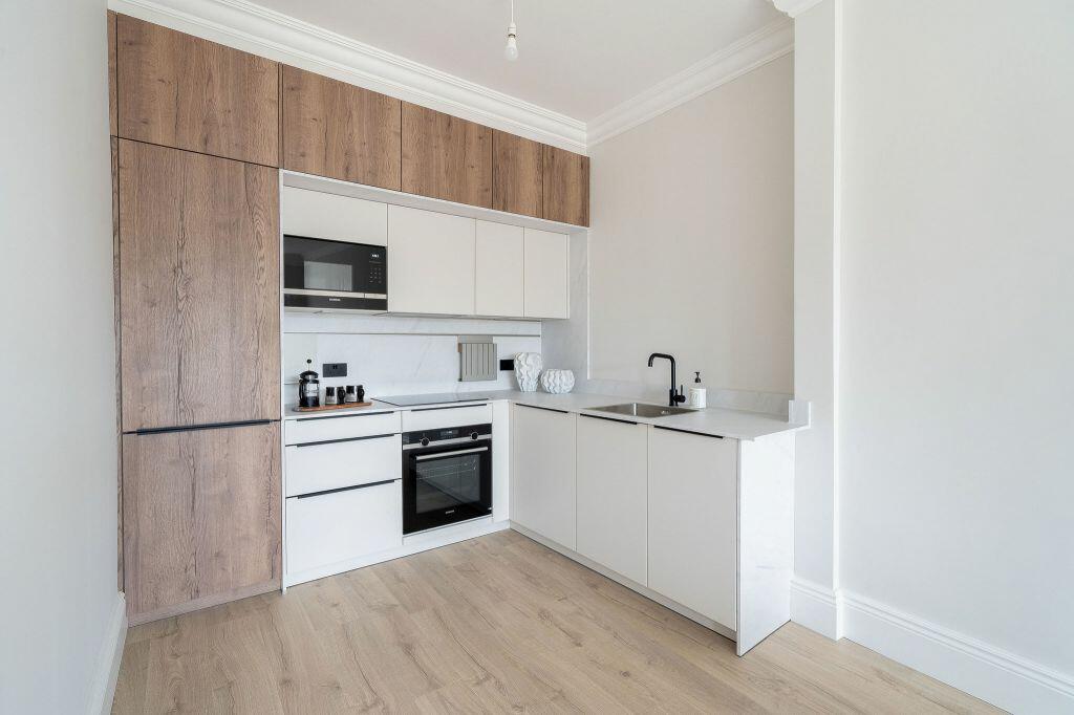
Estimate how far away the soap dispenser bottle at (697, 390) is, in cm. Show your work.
Edges: (697, 371), (697, 410)
Actual size ≈ 21.4 cm
Apparent size = 410 − 371 = 39 px
Focal length ≈ 510 px
Depth = focal length × actual size ÷ apparent size = 510 × 21.4 ÷ 39 = 279.8 cm
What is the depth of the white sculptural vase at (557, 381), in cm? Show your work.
Edges: (539, 381), (575, 381)
Actual size ≈ 25.8 cm
Apparent size = 575 − 539 = 36 px
Depth = focal length × actual size ÷ apparent size = 510 × 25.8 ÷ 36 = 365.5 cm
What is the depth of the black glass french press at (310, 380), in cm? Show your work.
Edges: (309, 358), (309, 408)
Actual size ≈ 27.1 cm
Apparent size = 408 − 358 = 50 px
Depth = focal length × actual size ÷ apparent size = 510 × 27.1 ÷ 50 = 276.4 cm
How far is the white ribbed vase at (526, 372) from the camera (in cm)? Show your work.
Edges: (527, 352), (527, 392)
Actual size ≈ 29.4 cm
Apparent size = 392 − 352 = 40 px
Depth = focal length × actual size ÷ apparent size = 510 × 29.4 ÷ 40 = 374.9 cm
